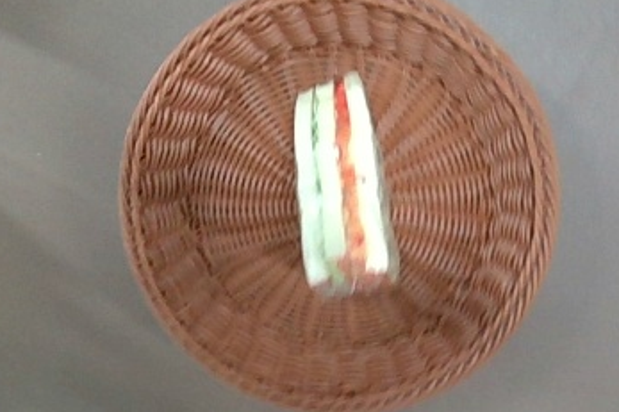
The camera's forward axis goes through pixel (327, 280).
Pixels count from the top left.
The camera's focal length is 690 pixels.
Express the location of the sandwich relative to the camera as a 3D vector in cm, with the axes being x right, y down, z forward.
(1.0, -5.8, 41.3)
